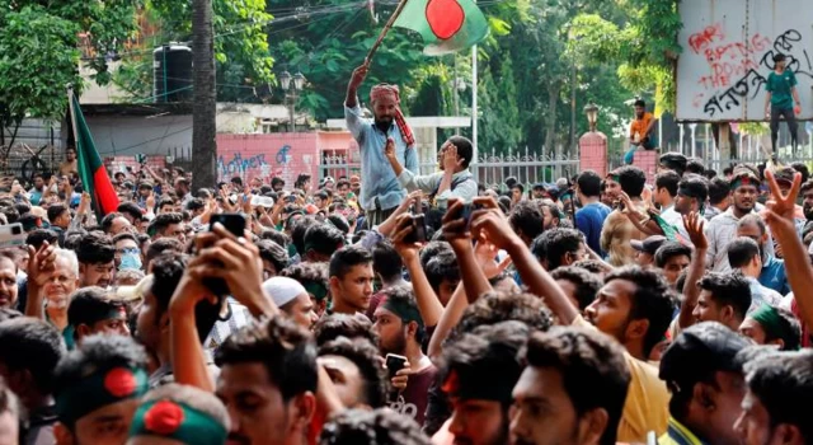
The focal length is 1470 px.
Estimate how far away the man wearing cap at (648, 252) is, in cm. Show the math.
Endpoints: (631, 240), (667, 240)
Actual span ≈ 22.2 cm
Span in the image = 667 − 631 = 36 px
Depth = focal length × actual span / span in the image = 1470 × 22.2 / 36 = 906.5 cm
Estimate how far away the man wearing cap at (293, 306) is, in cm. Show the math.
Endpoints: (267, 279), (312, 326)
Actual span ≈ 27.3 cm
Span in the image = √((312 − 267)² + (326 − 279)²) = 65 px
Depth = focal length × actual span / span in the image = 1470 × 27.3 / 65 = 617.4 cm
